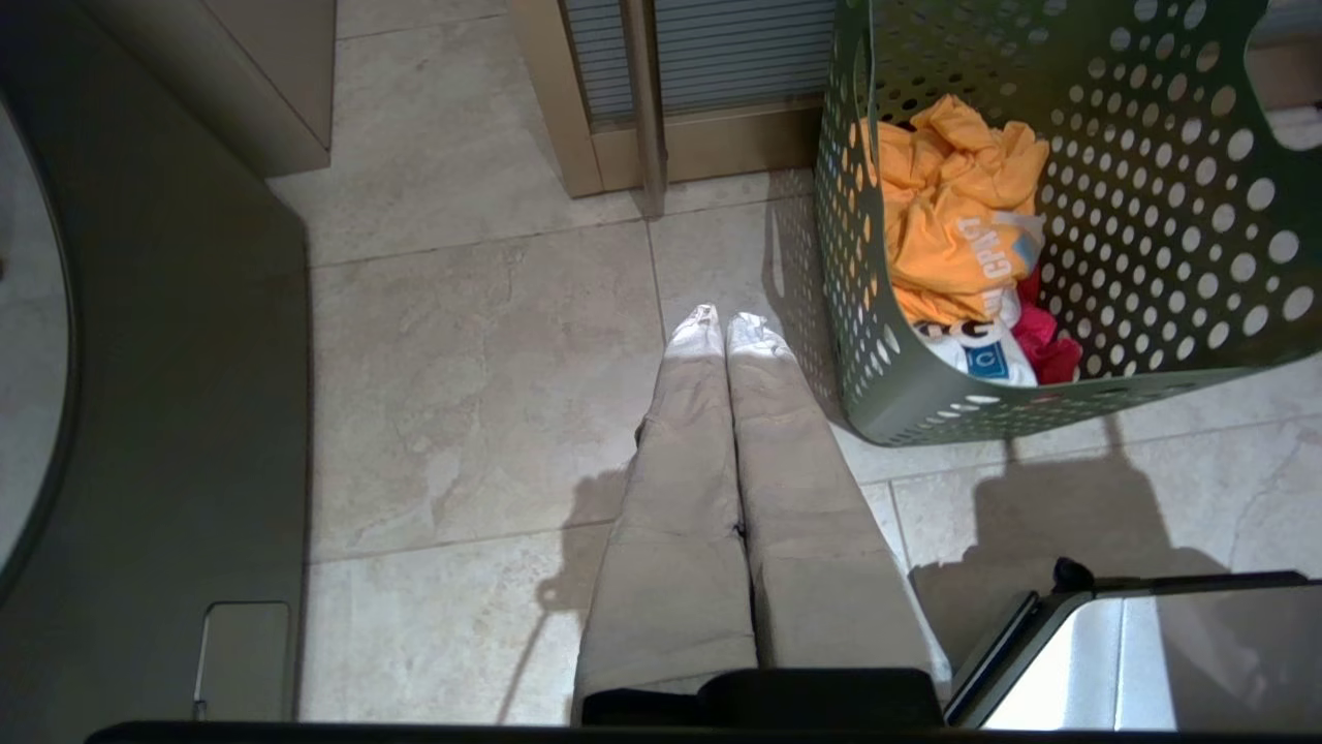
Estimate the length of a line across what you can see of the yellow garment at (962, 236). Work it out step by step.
Actual span: about 21.3 cm
Edge pixels: (962, 103), (962, 319)
Apparent span = 319 - 103 = 216 px
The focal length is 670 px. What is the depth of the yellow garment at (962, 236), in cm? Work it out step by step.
Distance = focal length * actual span / apparent span = 670 * 21.3 / 216 = 66.1 cm
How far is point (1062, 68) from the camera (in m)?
0.598
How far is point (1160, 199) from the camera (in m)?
0.522
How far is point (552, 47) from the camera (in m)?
0.569
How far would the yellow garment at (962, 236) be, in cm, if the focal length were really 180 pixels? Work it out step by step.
Distance = focal length * actual span / apparent span = 180 * 21.3 / 216 = 17.8 cm
